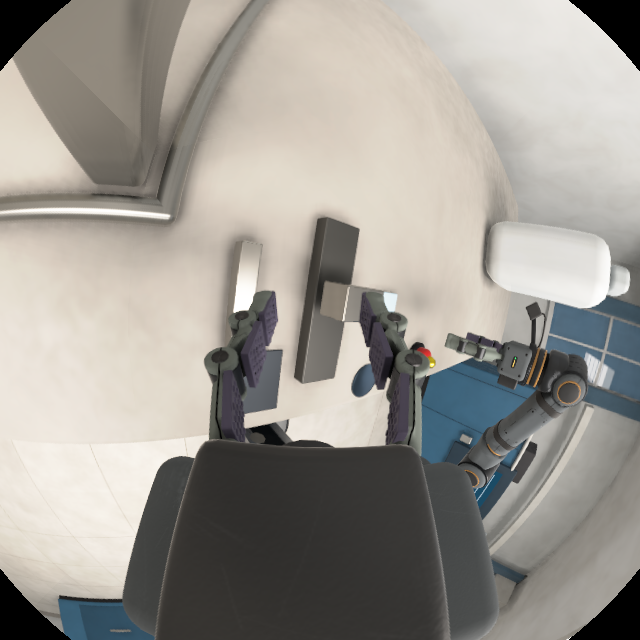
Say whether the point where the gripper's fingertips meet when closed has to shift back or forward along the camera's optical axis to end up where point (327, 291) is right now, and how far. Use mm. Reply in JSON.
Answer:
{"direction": "forward", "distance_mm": 137}

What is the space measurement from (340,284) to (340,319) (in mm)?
38

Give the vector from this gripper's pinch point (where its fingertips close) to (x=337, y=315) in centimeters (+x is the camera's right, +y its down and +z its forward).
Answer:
(2.0, -0.5, 12.3)

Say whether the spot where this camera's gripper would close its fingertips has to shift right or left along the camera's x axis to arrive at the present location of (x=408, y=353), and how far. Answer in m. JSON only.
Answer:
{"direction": "right", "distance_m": 0.038}

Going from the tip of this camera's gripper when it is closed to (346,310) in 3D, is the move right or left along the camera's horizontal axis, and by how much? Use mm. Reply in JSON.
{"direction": "right", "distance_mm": 29}

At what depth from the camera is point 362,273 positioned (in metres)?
0.37

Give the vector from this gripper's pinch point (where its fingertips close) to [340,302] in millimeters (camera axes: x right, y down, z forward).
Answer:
(23, -19, 120)

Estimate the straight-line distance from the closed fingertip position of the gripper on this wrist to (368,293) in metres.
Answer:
0.03

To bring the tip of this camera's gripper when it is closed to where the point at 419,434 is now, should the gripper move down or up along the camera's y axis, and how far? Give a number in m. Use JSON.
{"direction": "down", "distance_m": 0.039}

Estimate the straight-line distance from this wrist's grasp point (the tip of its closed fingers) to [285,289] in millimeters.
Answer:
166

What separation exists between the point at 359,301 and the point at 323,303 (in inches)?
1.68

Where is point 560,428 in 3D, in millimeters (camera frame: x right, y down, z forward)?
(3046, 1374, 1783)

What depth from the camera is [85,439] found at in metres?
0.17

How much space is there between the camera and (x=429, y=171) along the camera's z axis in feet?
1.42

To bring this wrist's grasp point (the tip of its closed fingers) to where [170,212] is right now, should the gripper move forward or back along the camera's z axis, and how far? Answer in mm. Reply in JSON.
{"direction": "forward", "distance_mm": 35}

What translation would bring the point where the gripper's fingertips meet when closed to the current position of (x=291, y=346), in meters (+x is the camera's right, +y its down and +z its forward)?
(-0.037, 0.035, 0.182)

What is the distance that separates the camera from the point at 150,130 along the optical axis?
0.336 ft

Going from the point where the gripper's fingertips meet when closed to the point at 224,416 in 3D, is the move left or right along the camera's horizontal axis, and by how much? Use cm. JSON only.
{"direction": "left", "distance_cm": 3.0}

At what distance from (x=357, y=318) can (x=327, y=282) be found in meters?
0.05

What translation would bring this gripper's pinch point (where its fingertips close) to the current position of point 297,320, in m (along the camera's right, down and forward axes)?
(-0.028, 0.000, 0.178)
